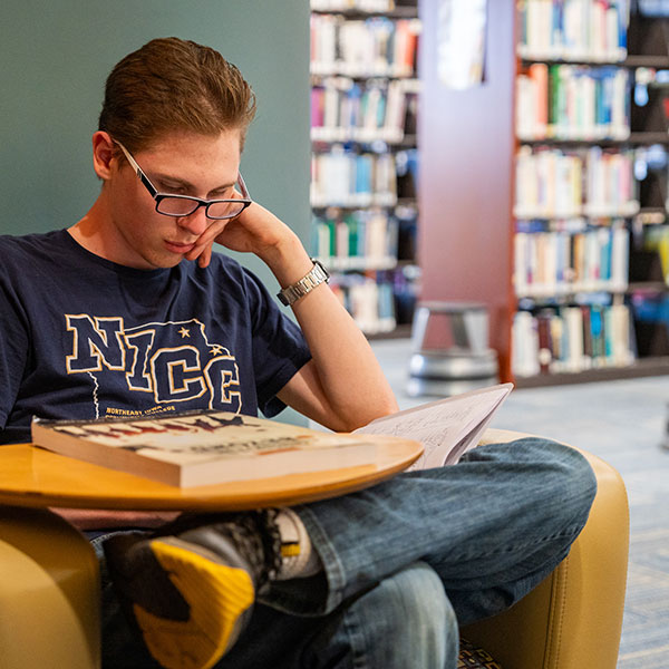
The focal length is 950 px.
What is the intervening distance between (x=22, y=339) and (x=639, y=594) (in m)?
1.50

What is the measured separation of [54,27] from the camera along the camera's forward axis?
60.7 inches

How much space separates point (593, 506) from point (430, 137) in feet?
13.3

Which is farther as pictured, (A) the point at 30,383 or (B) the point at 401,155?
(B) the point at 401,155

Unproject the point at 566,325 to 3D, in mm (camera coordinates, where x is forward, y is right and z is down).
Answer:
(4793, 1173, -48)

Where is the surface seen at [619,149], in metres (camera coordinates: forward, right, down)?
(5.03, 1.51, -0.98)

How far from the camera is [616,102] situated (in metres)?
4.86

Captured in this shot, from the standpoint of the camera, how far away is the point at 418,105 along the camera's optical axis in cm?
624

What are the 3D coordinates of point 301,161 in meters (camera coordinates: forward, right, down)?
(1.77, -0.06, -0.32)

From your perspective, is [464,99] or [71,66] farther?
[464,99]

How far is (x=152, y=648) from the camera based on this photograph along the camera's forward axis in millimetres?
887

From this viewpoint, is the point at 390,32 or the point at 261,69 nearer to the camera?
the point at 261,69

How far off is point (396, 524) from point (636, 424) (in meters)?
3.22

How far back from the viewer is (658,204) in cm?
497

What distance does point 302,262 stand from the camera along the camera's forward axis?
1.46m

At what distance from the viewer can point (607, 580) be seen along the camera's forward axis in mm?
1151

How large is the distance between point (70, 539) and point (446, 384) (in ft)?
11.8

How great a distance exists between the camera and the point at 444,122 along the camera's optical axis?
4895 millimetres

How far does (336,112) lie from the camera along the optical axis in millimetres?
5832

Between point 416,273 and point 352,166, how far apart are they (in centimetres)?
104

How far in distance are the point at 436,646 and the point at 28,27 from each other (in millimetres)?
1165

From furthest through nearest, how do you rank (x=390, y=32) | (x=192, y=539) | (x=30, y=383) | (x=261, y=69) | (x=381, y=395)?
(x=390, y=32) → (x=261, y=69) → (x=381, y=395) → (x=30, y=383) → (x=192, y=539)

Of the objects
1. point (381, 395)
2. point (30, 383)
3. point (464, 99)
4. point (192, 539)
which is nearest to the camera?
point (192, 539)
